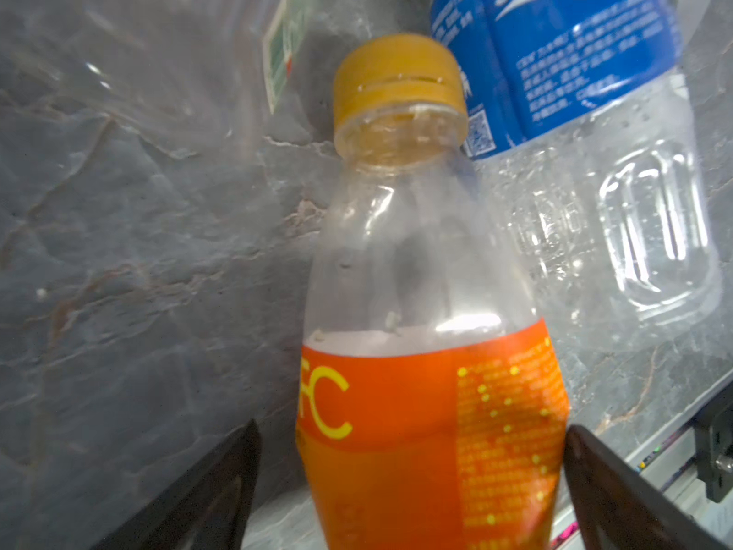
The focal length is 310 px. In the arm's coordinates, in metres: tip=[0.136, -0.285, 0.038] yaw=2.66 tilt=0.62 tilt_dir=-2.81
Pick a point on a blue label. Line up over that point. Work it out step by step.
Blue label: at (550, 58)
Where the gripper would land: (399, 449)
Offset right in the picture: about 0.036 m
Offset up in the picture: about 0.106 m
Picture right, in the arm's axes = (cos(yaw), sin(yaw)) = (cos(2.66), sin(2.66)) = (-0.886, 0.463)
Picture up, in the arm's axes = (-sin(yaw), cos(yaw)) = (-0.463, -0.886)
Move = offset right * picture right + offset up * picture up = 0.036 * (-0.886, 0.463) + 0.106 * (-0.463, -0.886) = (-0.081, -0.077) m
Goal = tip + move = (0.136, -0.285) + (-0.081, -0.077) = (0.055, -0.362) m
Distance to move = sqrt((-0.081)^2 + (-0.077)^2) = 0.112 m
Lined up already (within 0.02 m)? 0.112 >= 0.02, so no
